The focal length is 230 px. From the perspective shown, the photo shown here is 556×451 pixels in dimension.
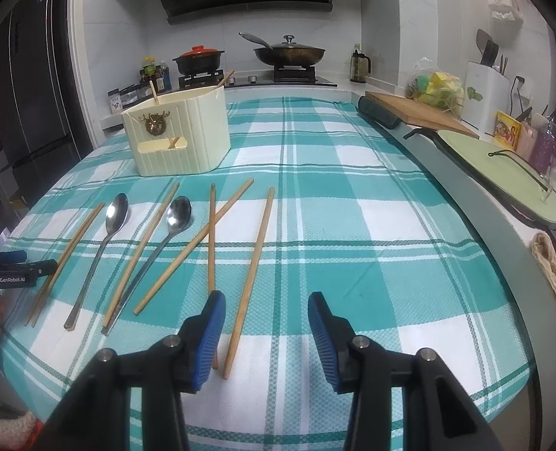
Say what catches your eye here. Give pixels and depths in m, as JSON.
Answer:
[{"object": "lone chopstick", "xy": [253, 272], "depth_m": 0.200}, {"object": "checked tablecloth", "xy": [346, 207], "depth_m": 0.270}, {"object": "cream holder", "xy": [178, 135], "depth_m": 0.301}]

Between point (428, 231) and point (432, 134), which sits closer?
point (428, 231)

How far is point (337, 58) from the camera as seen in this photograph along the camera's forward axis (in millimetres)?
1040

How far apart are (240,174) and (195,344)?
29.1 cm

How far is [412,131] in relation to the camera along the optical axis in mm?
348

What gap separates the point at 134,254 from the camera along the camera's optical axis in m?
0.211

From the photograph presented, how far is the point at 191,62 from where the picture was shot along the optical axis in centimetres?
79.2

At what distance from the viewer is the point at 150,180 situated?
0.338m

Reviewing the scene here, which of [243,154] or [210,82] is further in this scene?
[210,82]

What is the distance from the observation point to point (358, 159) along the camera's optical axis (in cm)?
37.5

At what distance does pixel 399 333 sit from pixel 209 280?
0.533 ft

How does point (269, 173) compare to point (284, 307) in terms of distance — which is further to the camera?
point (269, 173)

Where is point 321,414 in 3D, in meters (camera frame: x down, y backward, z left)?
(0.117, -0.109, -0.029)

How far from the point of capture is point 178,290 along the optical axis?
0.186m

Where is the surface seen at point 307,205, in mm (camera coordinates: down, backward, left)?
(-23, -275, -35)

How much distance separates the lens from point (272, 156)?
383mm

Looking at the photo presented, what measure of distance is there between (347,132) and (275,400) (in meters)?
0.511

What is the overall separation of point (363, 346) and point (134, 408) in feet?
0.507
